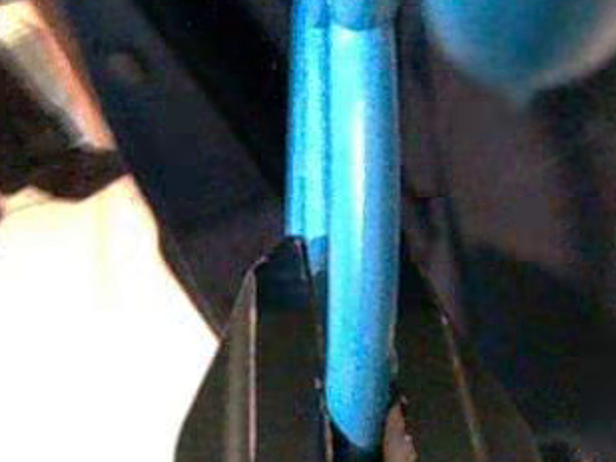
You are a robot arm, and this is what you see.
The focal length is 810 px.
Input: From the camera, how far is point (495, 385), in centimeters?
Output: It's 7.6 centimeters away.
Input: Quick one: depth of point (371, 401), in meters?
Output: The camera is 0.073 meters from point (371, 401).
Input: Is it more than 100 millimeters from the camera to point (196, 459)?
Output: No.
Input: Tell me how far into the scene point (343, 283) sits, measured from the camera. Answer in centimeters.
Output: Roughly 7.4 centimeters from the viewpoint.
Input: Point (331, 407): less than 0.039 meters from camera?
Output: No.
